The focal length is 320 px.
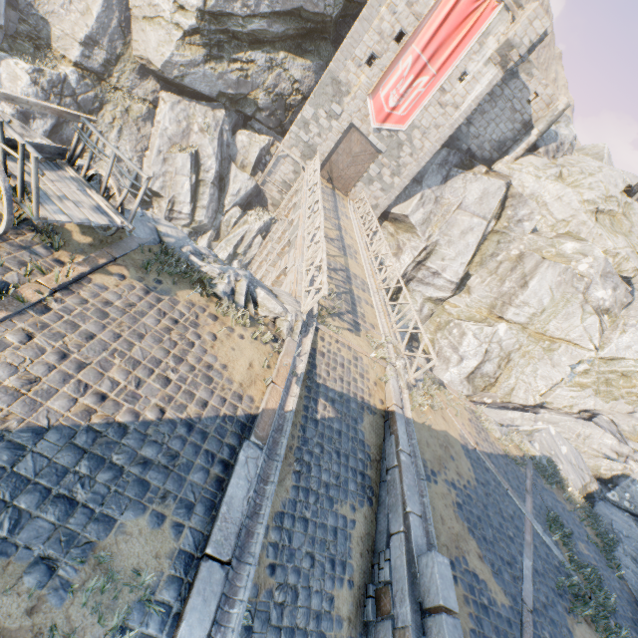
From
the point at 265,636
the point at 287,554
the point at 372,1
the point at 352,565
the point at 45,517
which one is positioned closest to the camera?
the point at 45,517

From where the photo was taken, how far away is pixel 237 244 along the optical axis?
23328 millimetres

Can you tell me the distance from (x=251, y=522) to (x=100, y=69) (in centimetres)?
2537

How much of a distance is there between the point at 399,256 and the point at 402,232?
203 cm

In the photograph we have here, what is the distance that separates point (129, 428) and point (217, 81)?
23.1 metres

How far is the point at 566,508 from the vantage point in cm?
1198

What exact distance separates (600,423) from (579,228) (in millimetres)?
14577

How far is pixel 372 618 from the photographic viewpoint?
18.2 feet

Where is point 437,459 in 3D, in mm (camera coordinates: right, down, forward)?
(3214, 3811, 8680)

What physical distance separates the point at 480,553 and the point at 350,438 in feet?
12.6

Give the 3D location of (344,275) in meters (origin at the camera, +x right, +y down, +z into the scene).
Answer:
(1.05, -1.79, 13.15)

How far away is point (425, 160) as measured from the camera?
23.1 metres

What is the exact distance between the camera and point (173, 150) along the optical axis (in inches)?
818

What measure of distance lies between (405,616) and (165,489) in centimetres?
442

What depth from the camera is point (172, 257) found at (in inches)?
275

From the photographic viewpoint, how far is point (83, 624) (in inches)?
118

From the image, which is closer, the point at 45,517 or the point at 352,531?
the point at 45,517

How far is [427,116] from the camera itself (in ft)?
70.5

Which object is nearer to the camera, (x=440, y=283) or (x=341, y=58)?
(x=341, y=58)

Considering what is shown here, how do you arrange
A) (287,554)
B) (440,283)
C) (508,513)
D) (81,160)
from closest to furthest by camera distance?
(287,554) < (81,160) < (508,513) < (440,283)

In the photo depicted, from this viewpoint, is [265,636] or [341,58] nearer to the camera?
[265,636]

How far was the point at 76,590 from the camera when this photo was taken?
3090mm

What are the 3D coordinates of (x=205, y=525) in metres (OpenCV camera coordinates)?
(-1.48, 2.70, 4.16)
